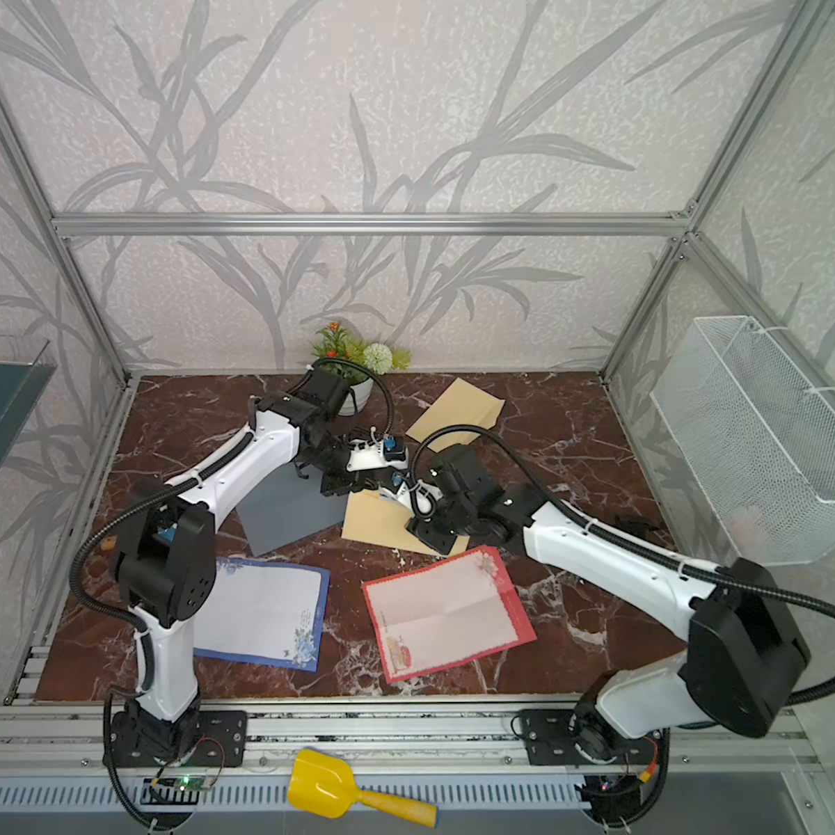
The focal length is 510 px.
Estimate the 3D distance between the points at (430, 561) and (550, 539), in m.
0.401
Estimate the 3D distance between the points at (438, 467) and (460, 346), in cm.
61.5
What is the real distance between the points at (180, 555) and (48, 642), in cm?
55.2
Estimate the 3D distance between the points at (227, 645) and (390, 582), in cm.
29.4
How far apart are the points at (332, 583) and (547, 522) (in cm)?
45.0
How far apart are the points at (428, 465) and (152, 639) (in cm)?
38.7
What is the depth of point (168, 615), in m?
0.513
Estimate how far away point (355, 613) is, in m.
0.871
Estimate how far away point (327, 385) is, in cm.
73.8
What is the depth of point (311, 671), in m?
0.816
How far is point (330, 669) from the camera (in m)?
0.815
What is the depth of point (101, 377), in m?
1.199
